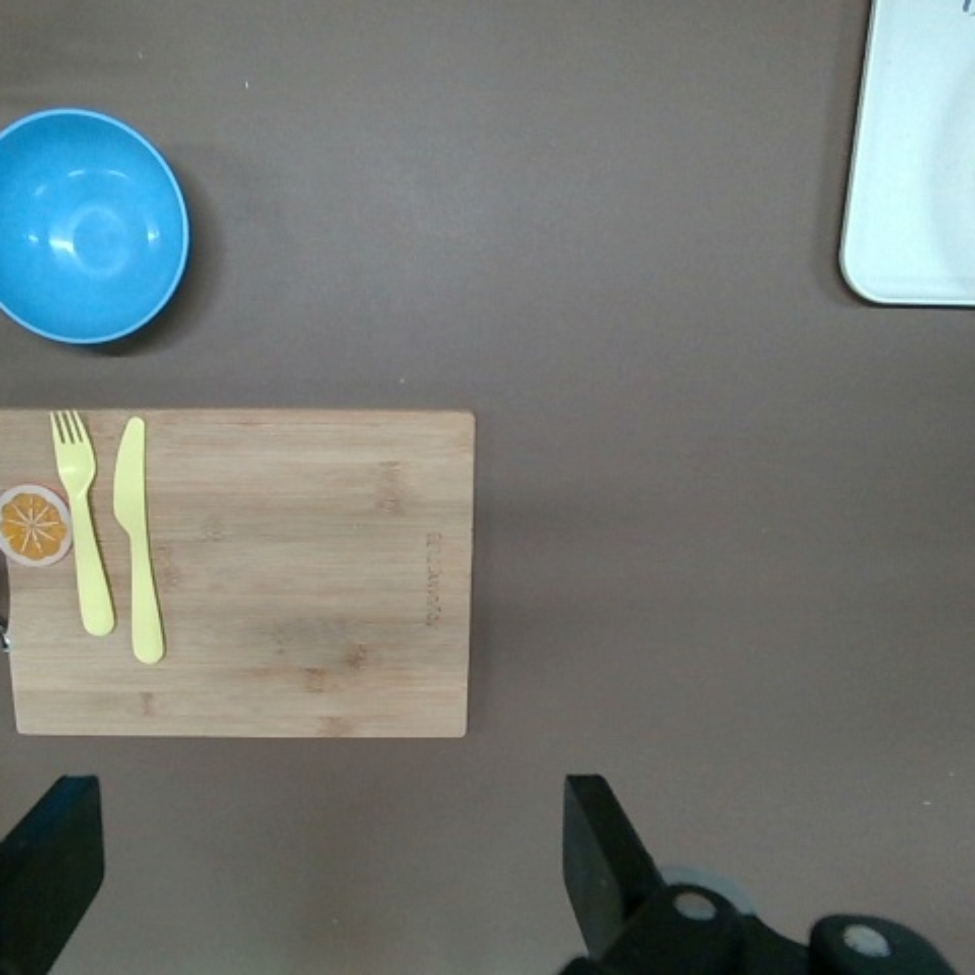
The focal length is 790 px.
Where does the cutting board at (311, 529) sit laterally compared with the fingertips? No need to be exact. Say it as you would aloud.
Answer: left forty millimetres
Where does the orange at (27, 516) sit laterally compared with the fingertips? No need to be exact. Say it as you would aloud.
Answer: left two hundred thirty-five millimetres
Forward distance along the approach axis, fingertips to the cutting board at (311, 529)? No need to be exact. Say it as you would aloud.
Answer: three hundred eighty-one millimetres
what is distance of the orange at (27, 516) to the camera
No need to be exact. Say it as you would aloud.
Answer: five hundred thirty-eight millimetres
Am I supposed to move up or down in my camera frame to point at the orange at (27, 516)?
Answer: up
